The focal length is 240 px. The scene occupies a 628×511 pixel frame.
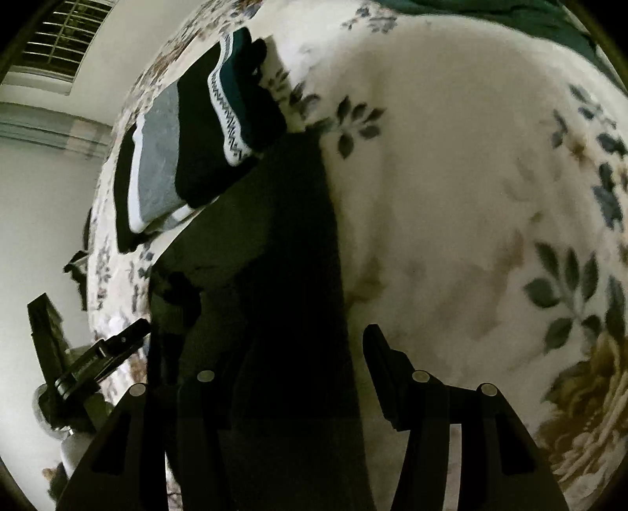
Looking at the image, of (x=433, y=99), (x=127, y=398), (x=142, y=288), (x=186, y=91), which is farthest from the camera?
(x=142, y=288)

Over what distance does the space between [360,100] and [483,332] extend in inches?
7.99

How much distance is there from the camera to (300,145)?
0.629ft

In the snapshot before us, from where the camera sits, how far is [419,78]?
147mm

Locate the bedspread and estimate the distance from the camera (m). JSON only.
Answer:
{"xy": [471, 177], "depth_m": 0.133}

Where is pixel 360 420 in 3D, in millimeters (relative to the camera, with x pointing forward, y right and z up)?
(159, 34, -115)

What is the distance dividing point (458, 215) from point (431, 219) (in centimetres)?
2.0

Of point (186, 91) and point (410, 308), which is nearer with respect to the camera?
point (410, 308)

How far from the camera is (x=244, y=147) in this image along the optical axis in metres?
0.183

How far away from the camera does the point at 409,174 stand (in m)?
0.154

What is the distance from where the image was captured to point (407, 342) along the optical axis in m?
0.149

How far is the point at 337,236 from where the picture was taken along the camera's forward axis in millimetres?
177

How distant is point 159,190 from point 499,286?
1.064 feet

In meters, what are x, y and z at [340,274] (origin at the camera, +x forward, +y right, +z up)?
(0.174, 0.018, -0.003)

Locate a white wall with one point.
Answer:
[35,236]

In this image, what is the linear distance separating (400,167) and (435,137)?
0.038 metres

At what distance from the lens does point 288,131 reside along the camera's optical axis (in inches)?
7.95

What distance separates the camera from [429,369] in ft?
0.460

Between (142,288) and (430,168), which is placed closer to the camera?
(430,168)
